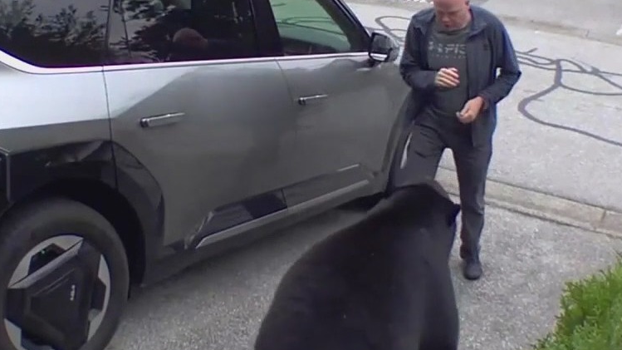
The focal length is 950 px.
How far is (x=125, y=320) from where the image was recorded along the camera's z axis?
4.77 metres

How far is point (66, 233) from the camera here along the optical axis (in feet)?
12.9

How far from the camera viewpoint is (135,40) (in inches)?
170

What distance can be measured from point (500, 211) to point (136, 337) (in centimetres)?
313

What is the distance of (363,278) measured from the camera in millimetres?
2869

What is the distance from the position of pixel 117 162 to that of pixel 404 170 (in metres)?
1.81

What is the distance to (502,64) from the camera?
504 centimetres

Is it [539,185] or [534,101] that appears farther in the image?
[534,101]

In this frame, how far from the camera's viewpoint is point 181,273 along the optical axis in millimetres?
5372

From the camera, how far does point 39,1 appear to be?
3.99 metres

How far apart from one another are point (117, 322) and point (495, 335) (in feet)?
6.22

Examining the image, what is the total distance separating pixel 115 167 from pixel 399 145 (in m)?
2.37

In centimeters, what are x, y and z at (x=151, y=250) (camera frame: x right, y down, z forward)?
(-72, 34, 437)

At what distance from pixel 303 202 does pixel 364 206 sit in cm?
120

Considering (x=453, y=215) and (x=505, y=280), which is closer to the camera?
(x=453, y=215)

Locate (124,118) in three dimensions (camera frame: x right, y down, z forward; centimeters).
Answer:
(-79, -24, 406)

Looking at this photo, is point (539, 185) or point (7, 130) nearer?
point (7, 130)

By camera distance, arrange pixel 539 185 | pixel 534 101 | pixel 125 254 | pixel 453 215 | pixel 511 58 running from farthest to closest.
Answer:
pixel 534 101 > pixel 539 185 > pixel 511 58 > pixel 125 254 > pixel 453 215

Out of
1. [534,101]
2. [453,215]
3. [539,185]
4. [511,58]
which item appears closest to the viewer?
[453,215]

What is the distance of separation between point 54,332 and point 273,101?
1590 millimetres

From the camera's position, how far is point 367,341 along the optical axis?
2702mm

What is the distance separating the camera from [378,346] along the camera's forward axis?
2713mm

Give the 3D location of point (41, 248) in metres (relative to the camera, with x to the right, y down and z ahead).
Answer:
(-1.07, 0.29, 3.86)
